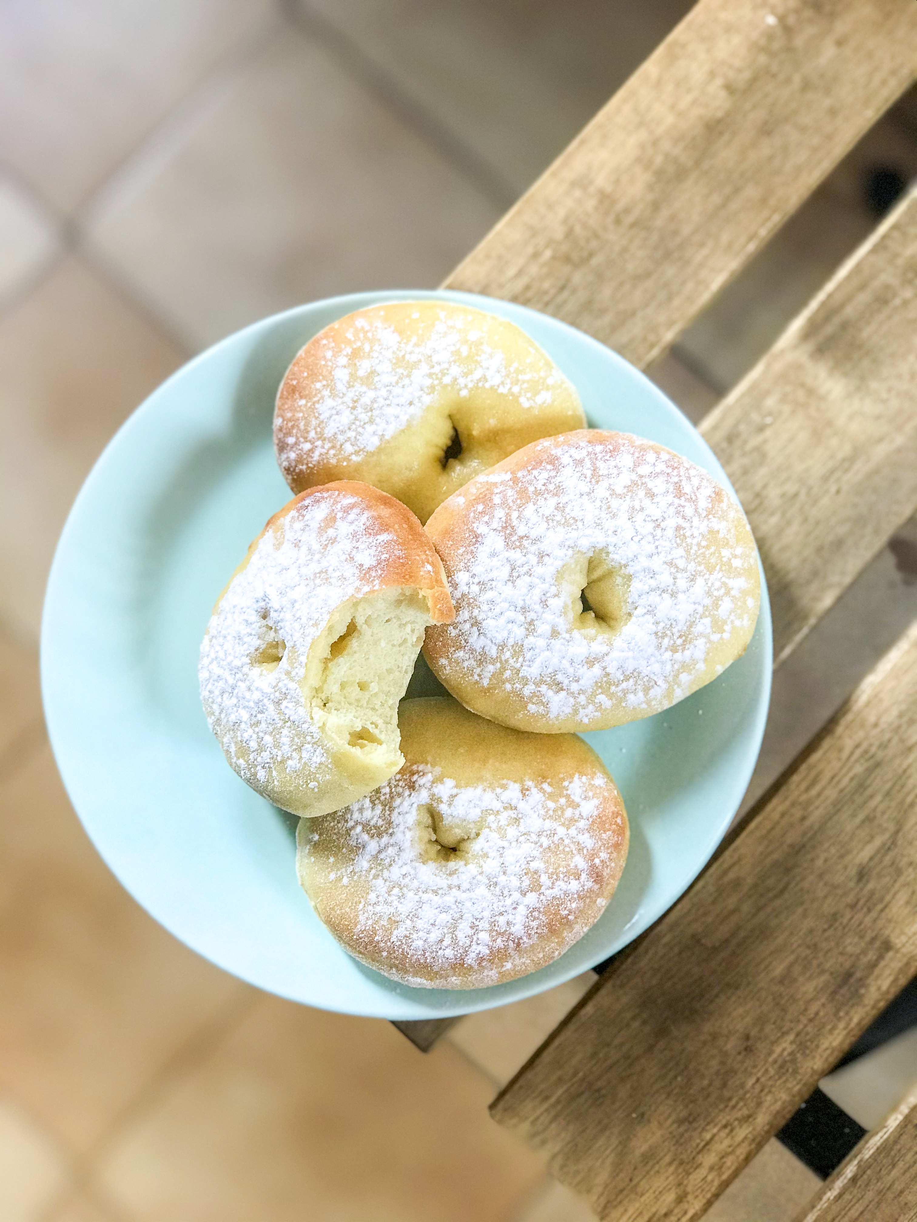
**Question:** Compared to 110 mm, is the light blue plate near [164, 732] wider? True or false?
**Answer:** true

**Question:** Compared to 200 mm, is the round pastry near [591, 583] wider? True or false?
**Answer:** false

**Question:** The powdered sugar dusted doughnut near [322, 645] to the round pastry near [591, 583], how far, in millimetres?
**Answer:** approximately 76 mm

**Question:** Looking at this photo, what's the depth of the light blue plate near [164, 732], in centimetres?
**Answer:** approximately 41.3 cm

